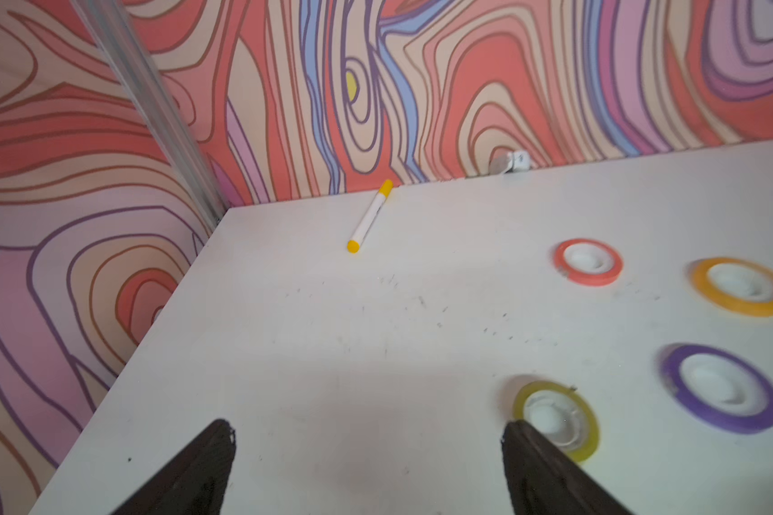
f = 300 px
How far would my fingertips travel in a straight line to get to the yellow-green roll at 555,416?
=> 17.9 cm away.
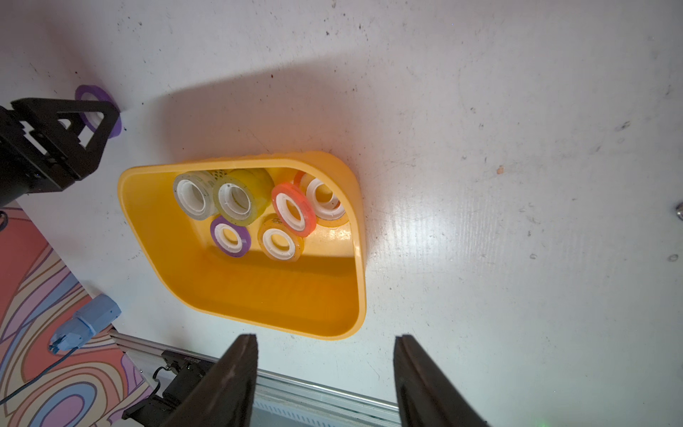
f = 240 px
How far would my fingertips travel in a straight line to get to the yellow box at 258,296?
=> 20.8 cm away.
